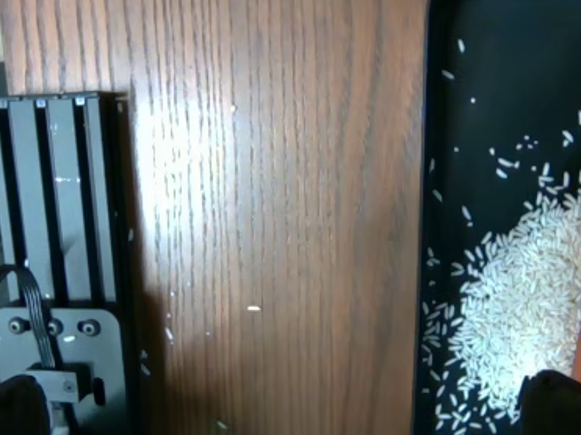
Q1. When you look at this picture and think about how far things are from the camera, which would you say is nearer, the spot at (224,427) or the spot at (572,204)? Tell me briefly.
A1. That would be the spot at (572,204).

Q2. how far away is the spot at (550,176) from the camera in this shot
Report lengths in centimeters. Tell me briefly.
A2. 23.9 cm, roughly.

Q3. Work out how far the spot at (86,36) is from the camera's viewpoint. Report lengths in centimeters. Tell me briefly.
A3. Depth: 25.0 cm.

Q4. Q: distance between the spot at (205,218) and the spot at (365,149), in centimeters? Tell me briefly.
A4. Around 8.8 cm.

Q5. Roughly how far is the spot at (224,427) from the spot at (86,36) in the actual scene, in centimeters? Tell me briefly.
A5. It's about 22.1 cm.

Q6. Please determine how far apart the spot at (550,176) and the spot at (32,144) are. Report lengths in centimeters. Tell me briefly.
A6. Roughly 24.7 cm.

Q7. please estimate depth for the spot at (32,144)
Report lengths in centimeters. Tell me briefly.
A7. I'd say 24.4 cm.

